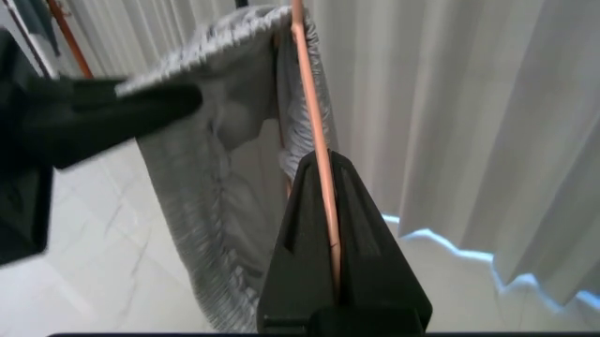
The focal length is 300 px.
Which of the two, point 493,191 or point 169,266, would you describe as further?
point 169,266

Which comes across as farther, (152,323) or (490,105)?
(152,323)

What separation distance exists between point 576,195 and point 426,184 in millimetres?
460

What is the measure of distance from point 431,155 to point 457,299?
554mm

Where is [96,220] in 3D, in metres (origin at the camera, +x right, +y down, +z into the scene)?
(-1.083, 0.284, 1.616)

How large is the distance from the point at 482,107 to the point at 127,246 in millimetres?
1603

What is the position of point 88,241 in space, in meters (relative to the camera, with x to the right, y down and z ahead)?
(-1.043, 0.367, 1.499)

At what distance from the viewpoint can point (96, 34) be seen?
2.22 meters

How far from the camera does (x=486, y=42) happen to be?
2.828 feet

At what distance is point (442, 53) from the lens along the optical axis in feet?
3.08

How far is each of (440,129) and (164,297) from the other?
125.6 centimetres

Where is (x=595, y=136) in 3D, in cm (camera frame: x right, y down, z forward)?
(79.8, -8.5, 79.4)

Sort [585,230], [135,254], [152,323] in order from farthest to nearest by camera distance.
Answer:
[135,254] > [152,323] > [585,230]

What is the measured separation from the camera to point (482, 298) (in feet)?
3.71

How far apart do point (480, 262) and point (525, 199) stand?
38.4 cm

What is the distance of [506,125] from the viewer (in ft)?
3.04

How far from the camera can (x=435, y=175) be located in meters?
1.19

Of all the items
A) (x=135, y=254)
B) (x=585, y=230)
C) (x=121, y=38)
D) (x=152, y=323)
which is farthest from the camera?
(x=121, y=38)

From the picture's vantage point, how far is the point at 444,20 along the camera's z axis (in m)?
0.89

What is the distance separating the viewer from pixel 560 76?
2.572 ft

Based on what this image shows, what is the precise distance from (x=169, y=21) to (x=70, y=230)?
48.88 inches

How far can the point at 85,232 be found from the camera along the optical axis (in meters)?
1.54

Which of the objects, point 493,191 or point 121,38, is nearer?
point 493,191
